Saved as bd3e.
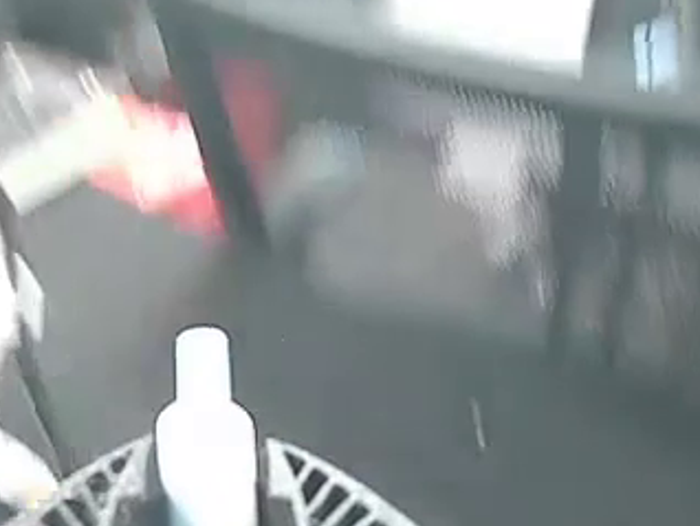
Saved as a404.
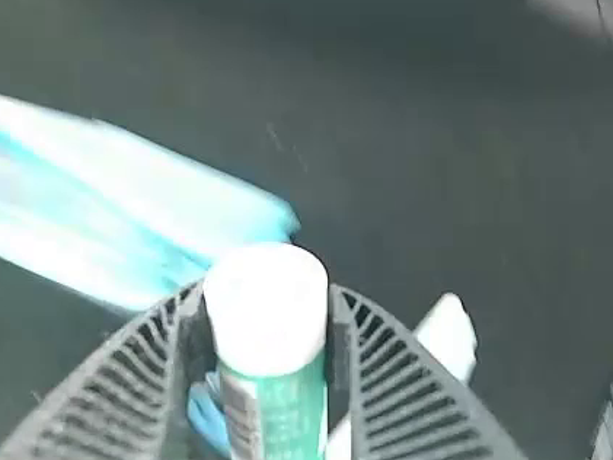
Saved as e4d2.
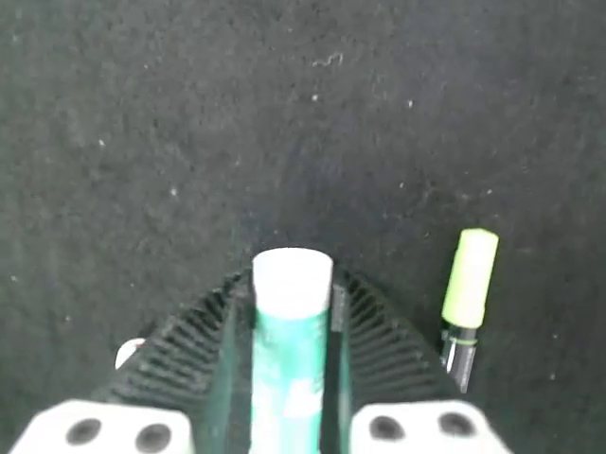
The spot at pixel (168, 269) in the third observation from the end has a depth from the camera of 668mm.
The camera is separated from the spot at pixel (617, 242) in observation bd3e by 550mm.
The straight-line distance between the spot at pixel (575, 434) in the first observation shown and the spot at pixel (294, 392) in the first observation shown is 156mm.
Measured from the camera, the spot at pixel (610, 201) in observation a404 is 390mm away.
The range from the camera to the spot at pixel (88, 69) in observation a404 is 407mm.
